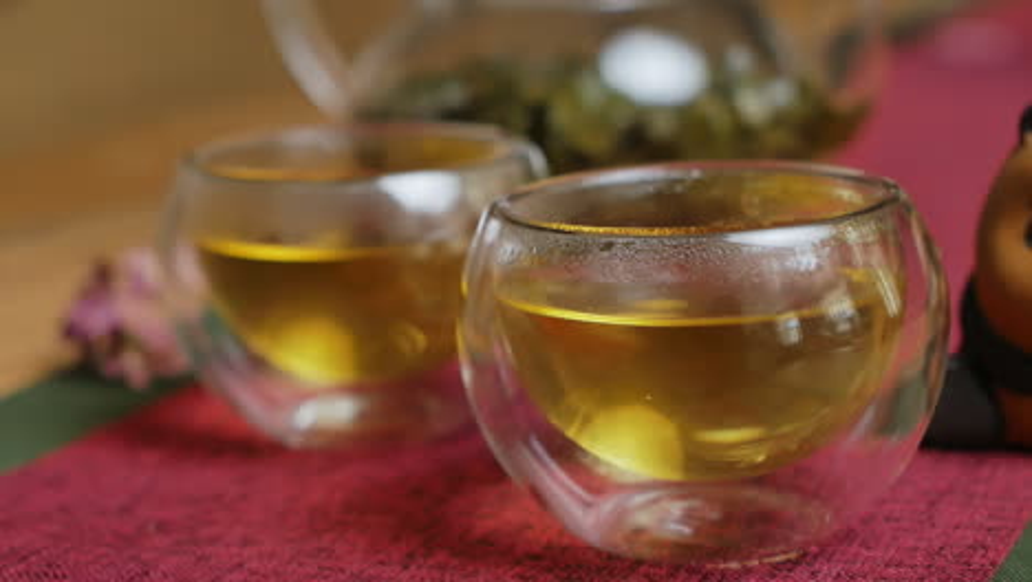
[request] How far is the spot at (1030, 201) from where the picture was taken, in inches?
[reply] 12.5 inches.
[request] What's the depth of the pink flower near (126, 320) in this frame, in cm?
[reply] 41.4 centimeters.
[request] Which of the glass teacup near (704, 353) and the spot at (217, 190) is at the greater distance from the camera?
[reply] The spot at (217, 190).
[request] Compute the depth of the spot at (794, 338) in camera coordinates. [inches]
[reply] 11.3 inches.
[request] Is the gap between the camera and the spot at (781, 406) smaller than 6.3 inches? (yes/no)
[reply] No.
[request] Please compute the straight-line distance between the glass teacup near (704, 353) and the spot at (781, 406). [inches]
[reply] 0.6 inches.
